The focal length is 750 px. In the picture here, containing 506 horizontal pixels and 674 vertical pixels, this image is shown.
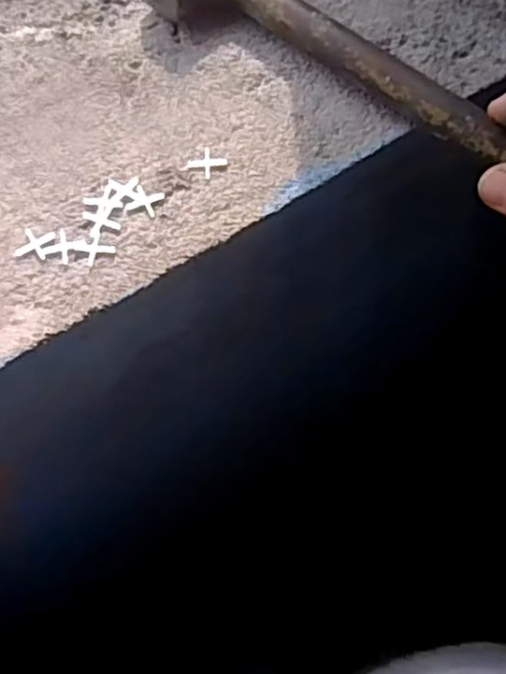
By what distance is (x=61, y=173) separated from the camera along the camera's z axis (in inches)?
16.69

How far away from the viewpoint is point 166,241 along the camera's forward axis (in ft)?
1.310

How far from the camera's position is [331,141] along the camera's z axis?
1.405 feet

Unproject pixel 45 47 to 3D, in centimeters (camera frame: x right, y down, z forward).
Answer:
(-13.6, -19.1, 47.5)

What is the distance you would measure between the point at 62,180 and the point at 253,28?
16.7cm

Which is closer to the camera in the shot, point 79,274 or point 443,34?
point 79,274

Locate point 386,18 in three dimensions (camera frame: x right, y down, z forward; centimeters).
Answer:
(8.8, -21.2, 47.6)

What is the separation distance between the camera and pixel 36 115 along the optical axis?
0.445 meters

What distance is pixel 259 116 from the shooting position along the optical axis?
0.440 m

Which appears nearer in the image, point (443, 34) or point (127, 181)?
point (127, 181)

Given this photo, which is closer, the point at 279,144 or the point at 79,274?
the point at 79,274

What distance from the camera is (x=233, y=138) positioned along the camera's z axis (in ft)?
1.419

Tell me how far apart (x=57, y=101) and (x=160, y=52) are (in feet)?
0.245

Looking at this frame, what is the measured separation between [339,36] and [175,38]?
0.113 meters

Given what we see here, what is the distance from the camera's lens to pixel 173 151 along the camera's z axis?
1.408 ft

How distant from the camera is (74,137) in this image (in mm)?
436

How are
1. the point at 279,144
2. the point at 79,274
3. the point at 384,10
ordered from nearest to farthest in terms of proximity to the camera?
1. the point at 79,274
2. the point at 279,144
3. the point at 384,10

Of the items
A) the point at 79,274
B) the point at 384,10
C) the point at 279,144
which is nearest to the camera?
the point at 79,274

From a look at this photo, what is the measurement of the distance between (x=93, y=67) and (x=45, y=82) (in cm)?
3.2

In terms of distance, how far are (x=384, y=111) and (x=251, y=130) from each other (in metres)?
0.081

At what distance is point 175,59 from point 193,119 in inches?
2.21

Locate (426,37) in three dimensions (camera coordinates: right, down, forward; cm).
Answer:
(11.2, -19.4, 46.6)

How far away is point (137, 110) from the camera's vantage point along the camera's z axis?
446mm
